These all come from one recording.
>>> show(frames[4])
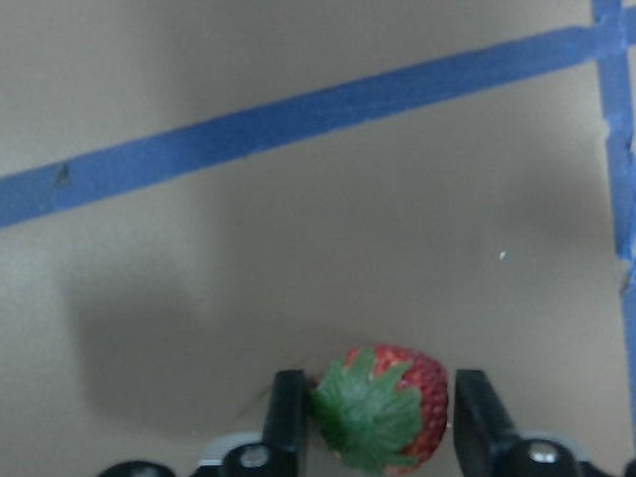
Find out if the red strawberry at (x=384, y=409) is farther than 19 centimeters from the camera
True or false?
false
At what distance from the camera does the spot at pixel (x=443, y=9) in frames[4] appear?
~14.4 centimeters
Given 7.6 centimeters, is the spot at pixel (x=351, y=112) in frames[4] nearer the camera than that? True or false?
false
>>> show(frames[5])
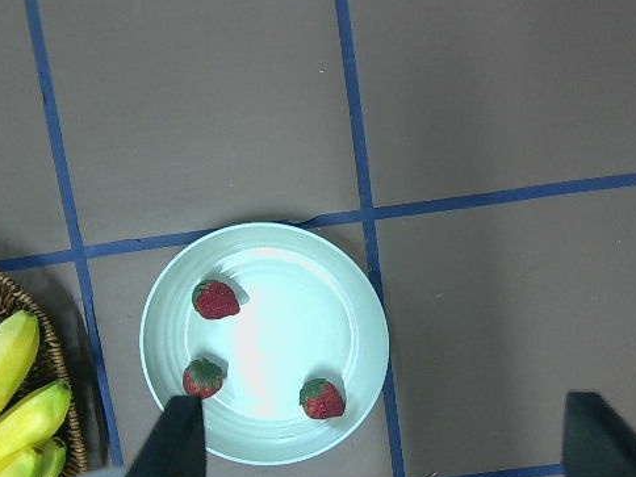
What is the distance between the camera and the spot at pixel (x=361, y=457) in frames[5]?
~51.5 centimeters
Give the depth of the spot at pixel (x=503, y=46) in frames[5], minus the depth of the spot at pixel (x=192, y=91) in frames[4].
33.5 centimeters
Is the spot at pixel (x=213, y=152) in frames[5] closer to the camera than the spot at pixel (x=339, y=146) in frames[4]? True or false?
false
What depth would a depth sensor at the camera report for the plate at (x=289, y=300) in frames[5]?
~49.6 centimeters
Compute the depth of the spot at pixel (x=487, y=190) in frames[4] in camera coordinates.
~15.7 centimeters
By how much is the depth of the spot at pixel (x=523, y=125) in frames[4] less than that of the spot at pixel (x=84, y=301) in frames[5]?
35.2 centimeters
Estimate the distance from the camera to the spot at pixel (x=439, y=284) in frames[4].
~15.9 centimeters
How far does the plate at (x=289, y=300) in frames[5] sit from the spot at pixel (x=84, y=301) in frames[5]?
~16.9 centimeters
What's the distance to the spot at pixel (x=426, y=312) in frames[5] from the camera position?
~49.7 centimeters
